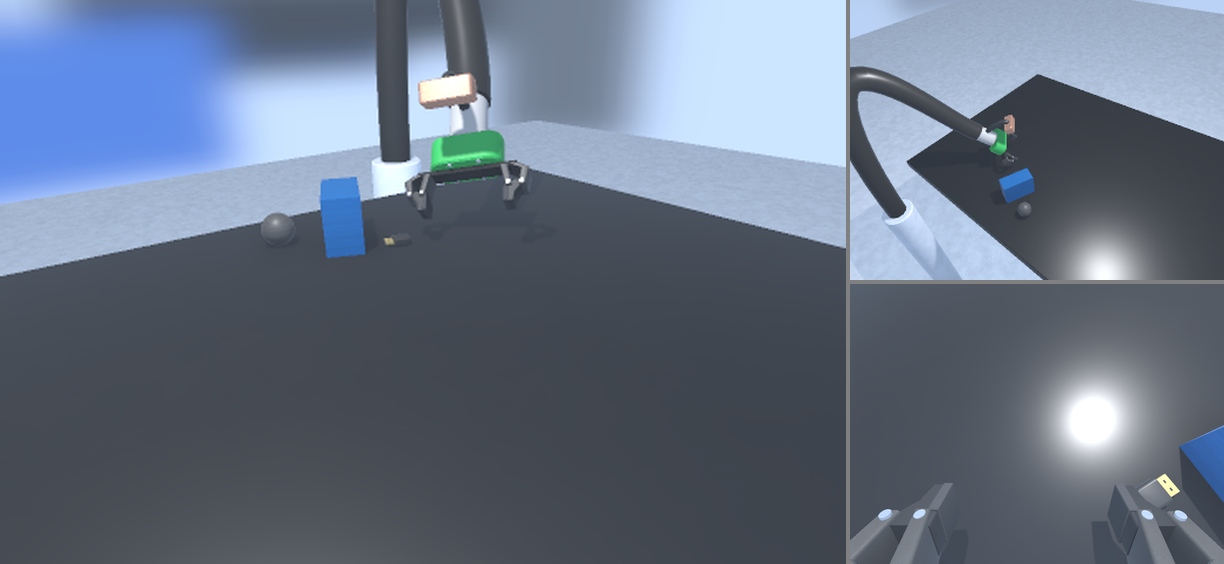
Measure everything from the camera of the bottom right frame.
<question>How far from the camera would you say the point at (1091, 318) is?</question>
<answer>The point at (1091, 318) sits about 21.1 cm away.</answer>
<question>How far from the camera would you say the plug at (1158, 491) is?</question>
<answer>The plug at (1158, 491) sits about 13.0 cm away.</answer>
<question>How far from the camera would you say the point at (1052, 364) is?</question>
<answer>The point at (1052, 364) sits about 19.5 cm away.</answer>
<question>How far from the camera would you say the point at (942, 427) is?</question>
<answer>The point at (942, 427) sits about 18.6 cm away.</answer>
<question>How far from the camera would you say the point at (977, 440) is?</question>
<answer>The point at (977, 440) sits about 17.5 cm away.</answer>
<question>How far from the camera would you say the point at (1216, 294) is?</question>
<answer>The point at (1216, 294) sits about 19.8 cm away.</answer>
